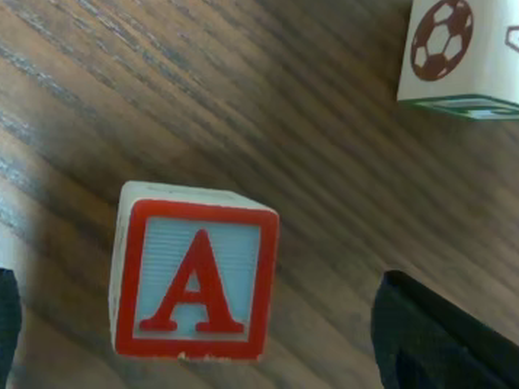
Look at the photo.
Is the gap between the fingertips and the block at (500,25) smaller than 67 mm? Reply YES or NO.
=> NO.
